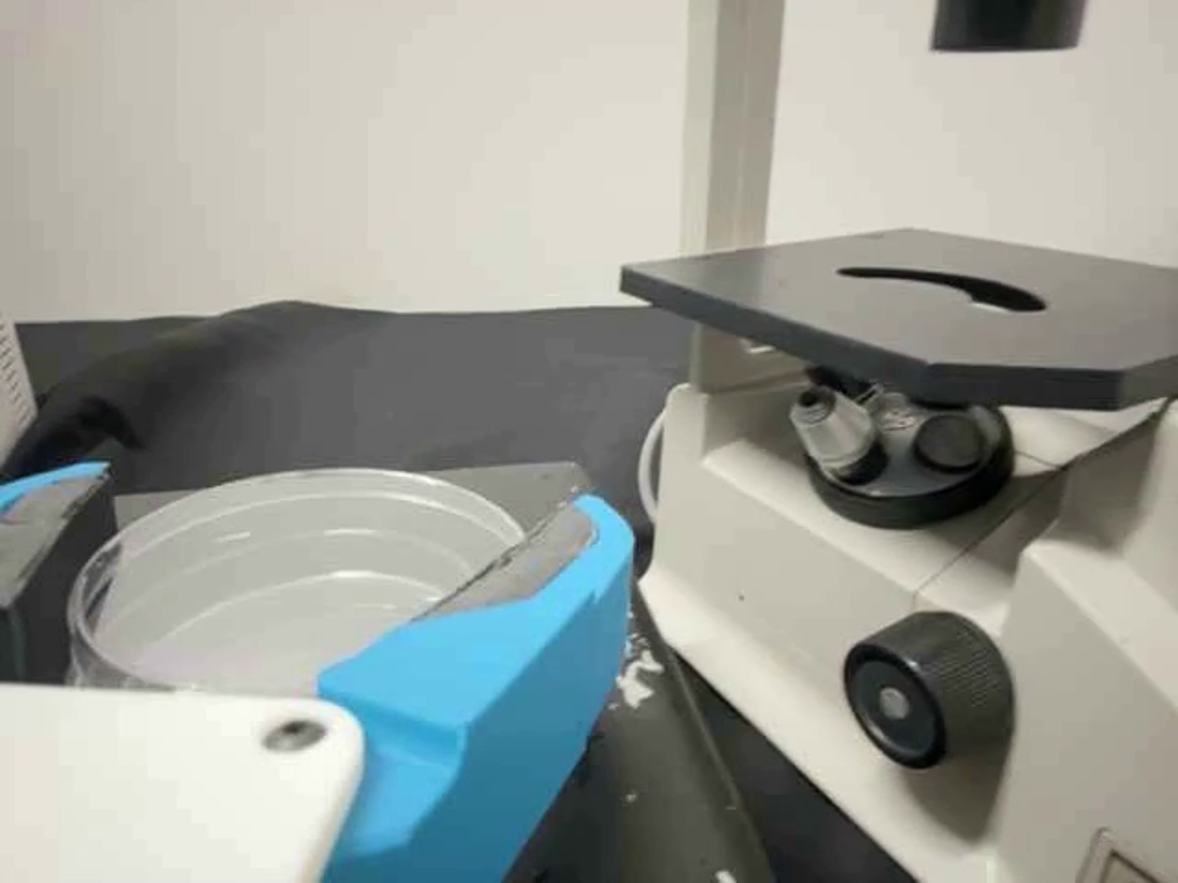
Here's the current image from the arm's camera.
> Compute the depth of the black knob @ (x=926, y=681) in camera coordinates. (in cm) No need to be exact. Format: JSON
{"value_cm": 24}
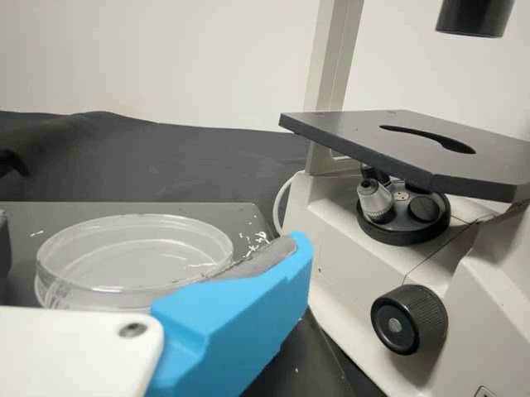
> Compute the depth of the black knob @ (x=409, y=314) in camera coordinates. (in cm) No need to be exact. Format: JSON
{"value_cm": 24}
